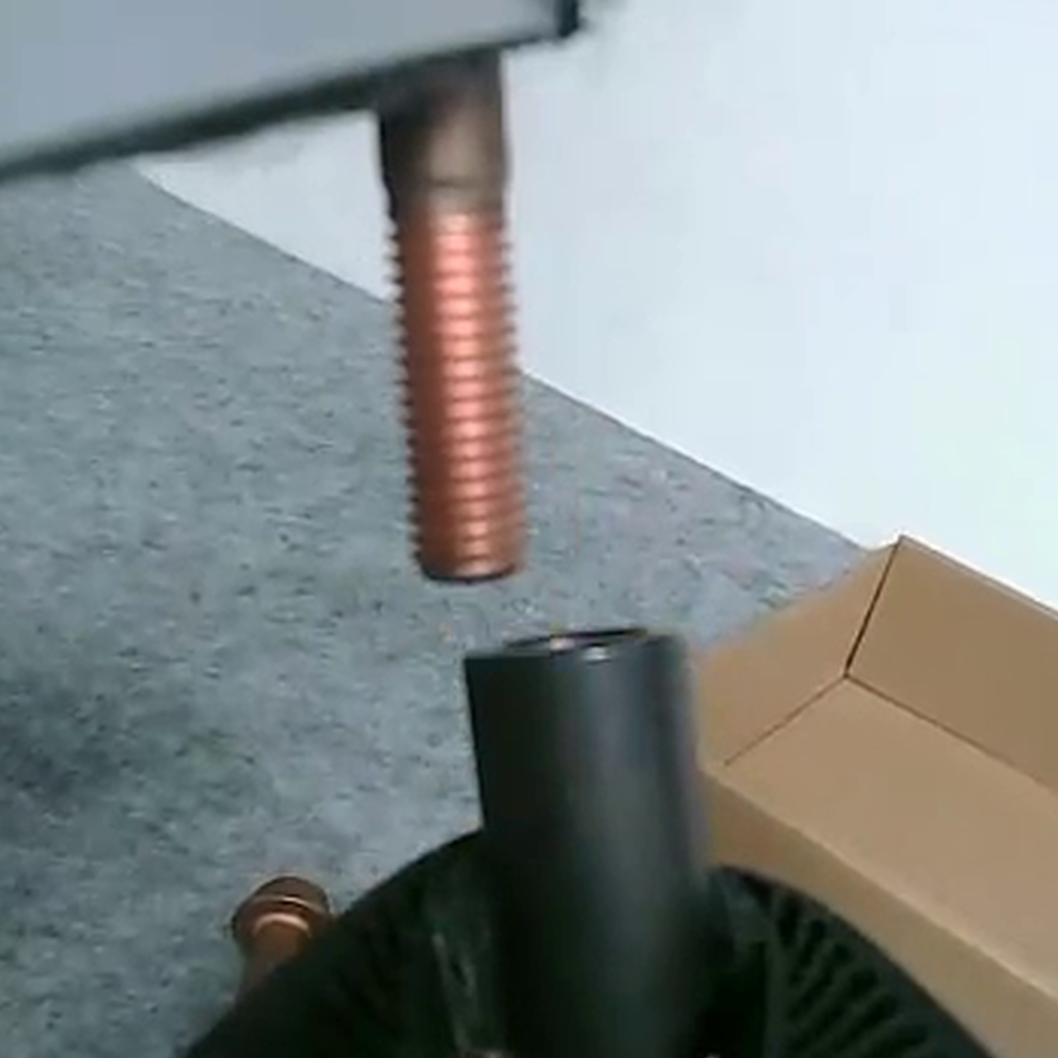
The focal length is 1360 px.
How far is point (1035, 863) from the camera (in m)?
0.36
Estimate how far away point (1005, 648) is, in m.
0.39
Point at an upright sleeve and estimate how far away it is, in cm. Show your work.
Position in the image: (581, 835)
Edges: (492, 875), (699, 853)
Apparent size = √((699 − 492)² + (875 − 853)²) = 208 px
Actual size ≈ 1.8 cm
Depth = focal length × actual size / apparent size = 1360 × 1.8 / 208 = 11.8 cm
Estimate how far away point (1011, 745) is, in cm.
39.4
